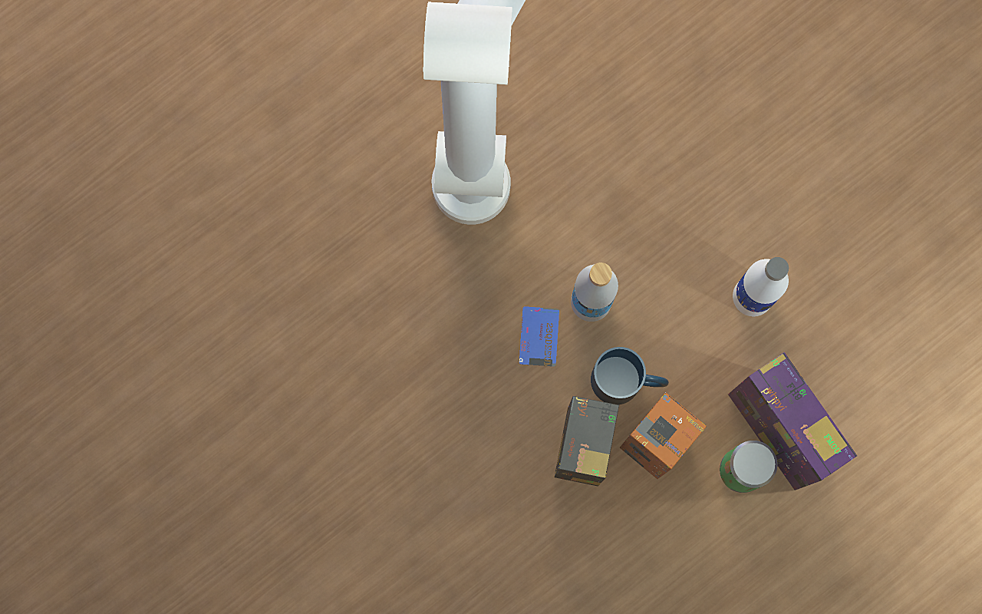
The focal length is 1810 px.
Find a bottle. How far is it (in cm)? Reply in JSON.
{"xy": [594, 292], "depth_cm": 250.2}
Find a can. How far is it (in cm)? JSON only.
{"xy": [748, 467], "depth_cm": 251.6}
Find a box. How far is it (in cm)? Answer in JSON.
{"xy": [792, 423], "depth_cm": 243.5}
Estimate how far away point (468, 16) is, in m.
2.043
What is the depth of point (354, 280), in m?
2.681
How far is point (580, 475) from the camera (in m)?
2.503
